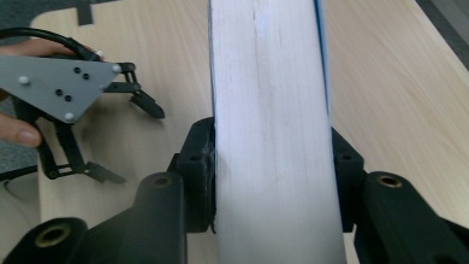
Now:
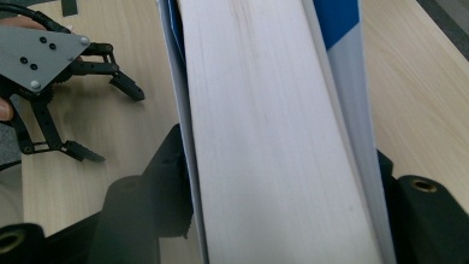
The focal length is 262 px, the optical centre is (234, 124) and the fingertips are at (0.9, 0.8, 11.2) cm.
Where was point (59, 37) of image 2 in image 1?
[92, 67]
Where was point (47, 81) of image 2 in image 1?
[80, 112]
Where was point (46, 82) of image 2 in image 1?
[79, 113]
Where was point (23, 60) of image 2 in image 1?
[58, 93]
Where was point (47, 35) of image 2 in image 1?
[81, 65]
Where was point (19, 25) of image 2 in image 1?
[48, 50]
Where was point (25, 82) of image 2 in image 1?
[60, 115]
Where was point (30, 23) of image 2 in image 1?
[59, 47]
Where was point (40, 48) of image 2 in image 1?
[74, 79]
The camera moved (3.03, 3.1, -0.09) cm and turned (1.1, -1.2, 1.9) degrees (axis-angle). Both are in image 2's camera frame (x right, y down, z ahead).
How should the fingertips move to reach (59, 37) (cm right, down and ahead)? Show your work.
Same point in image 1: (92, 67)
Lens distortion: small
Without the rotation = (92, 67) rotated by (-1.1, 1.2, -1.9) degrees = (98, 77)
Disparity in y = 77 - 37 = 40 px
Pixels from centre = 77 - 124 = -47 px
Depth = (focal length · move down - pixels from centre · move ahead) / disparity = (262 · 3.1 - (-47) · (-0.09)) / 40 = (812.2 - 4.23) / 40 = 807.97 / 40 = 20.2 cm
Right of the camera ≈ -13.7 cm
Down from the camera ≈ -6.8 cm
From the fingertips = (right, down, depth) - fingertips = (-13.7, -6.8, 20.2) - (0.9, 0.8, 11.2) = (-14.6, -7.6, 9.0) cm
Between the fingers? no
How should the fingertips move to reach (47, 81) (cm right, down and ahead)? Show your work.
Same point in image 1: (80, 112)
Lens distortion: small
Without the rotation = (80, 112) rotated by (-1.1, 1.2, -1.9) degrees = (87, 122)
Disparity in y = 122 - 81 = 41 px
Pixels from centre = 122 - 124 = -2 px
Depth = (focal length · move down - pixels from centre · move ahead) / disparity = (262 · 3.1 - (-2) · (-0.09)) / 41 = (812.2 - 0.18) / 41 = 812.02 / 41 = 19.8 cm
Right of the camera ≈ -14.3 cm
Down from the camera ≈ -3.3 cm
From the fingertips = (right, down, depth) - fingertips = (-14.3, -3.3, 19.8) - (0.9, 0.8, 11.2) = (-15.2, -4.1, 8.6) cm
Between the fingers? no
